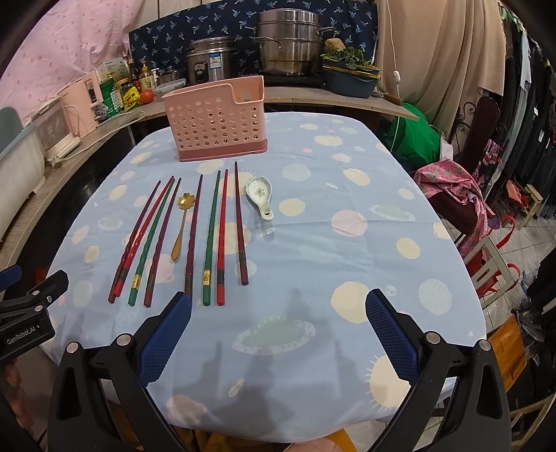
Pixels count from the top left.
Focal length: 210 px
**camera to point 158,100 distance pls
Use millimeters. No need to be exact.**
~716 millimeters

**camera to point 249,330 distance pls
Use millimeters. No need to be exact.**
~183 millimeters

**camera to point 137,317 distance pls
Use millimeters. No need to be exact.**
~185 millimeters

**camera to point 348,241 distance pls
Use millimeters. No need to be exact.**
~247 millimeters

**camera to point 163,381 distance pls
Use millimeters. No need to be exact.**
~143 millimeters

